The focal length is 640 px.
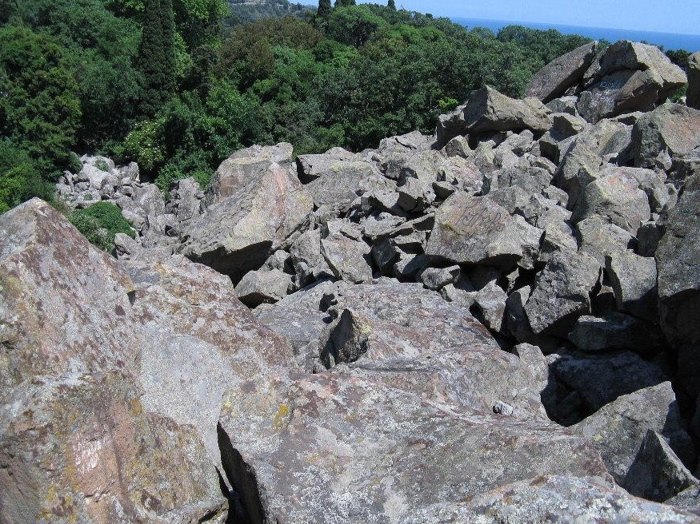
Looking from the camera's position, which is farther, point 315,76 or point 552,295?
point 315,76

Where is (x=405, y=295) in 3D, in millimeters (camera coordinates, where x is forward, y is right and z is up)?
(6883, 593, -366)

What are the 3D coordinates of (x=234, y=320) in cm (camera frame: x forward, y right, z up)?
(515, -94, -47)

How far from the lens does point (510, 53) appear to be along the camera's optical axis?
888 inches

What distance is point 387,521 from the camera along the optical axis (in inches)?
111

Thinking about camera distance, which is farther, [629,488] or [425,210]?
[425,210]

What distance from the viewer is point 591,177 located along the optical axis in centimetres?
848

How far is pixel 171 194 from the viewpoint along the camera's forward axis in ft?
74.3

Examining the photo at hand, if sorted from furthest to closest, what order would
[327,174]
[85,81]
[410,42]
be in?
[410,42] > [85,81] > [327,174]

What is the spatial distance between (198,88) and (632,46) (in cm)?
2468

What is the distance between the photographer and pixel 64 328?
3770 millimetres

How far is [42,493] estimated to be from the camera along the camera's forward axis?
2726 millimetres

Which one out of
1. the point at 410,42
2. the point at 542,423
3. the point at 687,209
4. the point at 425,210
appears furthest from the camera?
the point at 410,42

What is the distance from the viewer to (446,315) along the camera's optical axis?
6.40 meters

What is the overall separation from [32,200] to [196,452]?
2.06m

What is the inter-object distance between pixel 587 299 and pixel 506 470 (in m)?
3.50

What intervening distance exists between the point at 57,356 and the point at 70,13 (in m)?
41.4

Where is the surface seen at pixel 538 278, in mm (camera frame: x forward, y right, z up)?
(6463, 1900, -165)

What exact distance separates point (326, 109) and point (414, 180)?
1999 centimetres

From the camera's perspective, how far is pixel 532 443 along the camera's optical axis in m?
3.06

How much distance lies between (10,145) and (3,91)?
3338 mm

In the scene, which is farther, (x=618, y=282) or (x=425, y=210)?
(x=425, y=210)

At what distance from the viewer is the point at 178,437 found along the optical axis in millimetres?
3424
